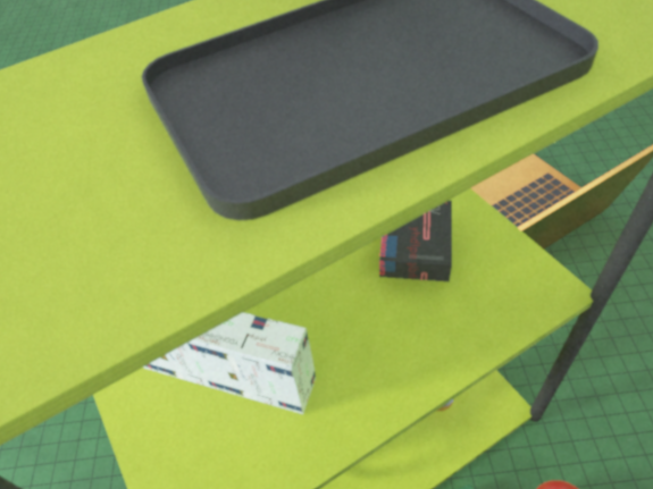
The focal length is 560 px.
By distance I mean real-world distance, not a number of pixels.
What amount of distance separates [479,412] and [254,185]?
2.076ft

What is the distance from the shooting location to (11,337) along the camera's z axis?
0.23 meters

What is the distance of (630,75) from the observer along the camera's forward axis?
312 mm

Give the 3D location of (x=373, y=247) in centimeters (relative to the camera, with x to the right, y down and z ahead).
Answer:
(5.2, 0.4, 62.0)

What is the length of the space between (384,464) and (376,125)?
58.5 cm

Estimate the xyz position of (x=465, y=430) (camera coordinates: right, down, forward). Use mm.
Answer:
(192, 258, 776)

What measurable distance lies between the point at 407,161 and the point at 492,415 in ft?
2.00

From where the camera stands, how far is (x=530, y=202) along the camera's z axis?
40.58 inches

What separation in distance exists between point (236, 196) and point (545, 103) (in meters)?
0.17

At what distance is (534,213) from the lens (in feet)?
3.32

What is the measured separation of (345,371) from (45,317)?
0.33 meters

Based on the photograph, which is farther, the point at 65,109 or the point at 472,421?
the point at 472,421

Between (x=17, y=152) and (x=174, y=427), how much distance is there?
0.967ft

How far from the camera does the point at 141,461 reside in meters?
0.49

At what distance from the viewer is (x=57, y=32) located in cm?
158.9

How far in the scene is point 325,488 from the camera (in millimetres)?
740

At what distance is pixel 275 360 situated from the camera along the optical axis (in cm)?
43.8

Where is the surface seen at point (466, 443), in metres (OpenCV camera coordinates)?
(0.190, 0.271, 0.765)

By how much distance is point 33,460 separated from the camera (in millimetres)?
803
